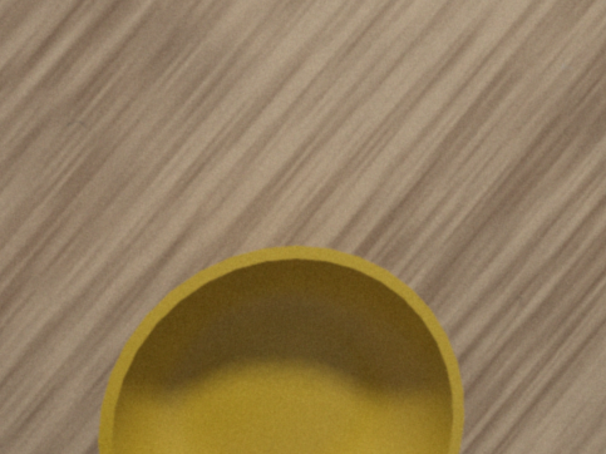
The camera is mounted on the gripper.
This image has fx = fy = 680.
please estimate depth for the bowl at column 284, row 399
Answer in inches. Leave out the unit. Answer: 7.0
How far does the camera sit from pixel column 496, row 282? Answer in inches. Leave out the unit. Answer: 7.6
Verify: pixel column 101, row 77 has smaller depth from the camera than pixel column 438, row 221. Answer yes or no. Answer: Yes
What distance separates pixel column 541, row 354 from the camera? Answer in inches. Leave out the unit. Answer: 7.8
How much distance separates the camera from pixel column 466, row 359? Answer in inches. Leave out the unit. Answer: 7.6
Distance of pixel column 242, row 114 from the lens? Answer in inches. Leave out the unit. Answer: 6.7
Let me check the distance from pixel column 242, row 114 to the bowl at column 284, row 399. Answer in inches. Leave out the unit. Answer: 2.9
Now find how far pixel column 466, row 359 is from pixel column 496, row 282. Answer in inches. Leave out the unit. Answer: 0.9
